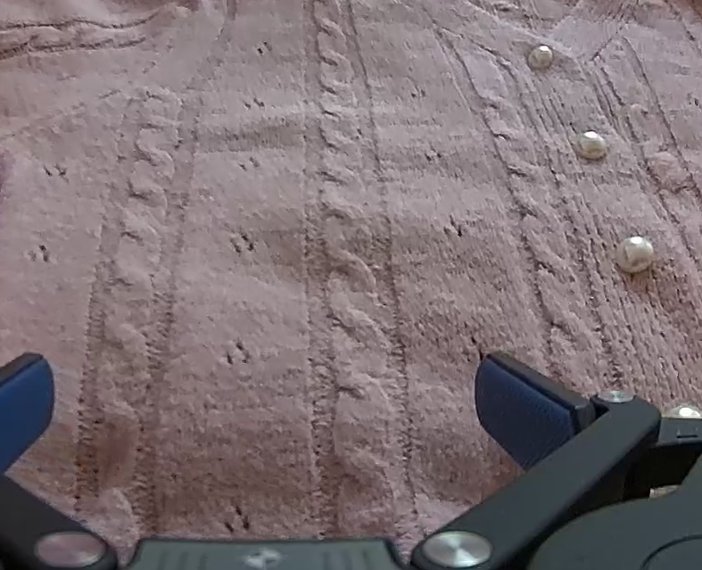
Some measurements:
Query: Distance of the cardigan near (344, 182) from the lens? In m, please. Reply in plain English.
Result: 0.246 metres, roughly.
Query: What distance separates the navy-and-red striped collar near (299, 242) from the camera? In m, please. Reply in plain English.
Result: I can't spot any navy-and-red striped collar.
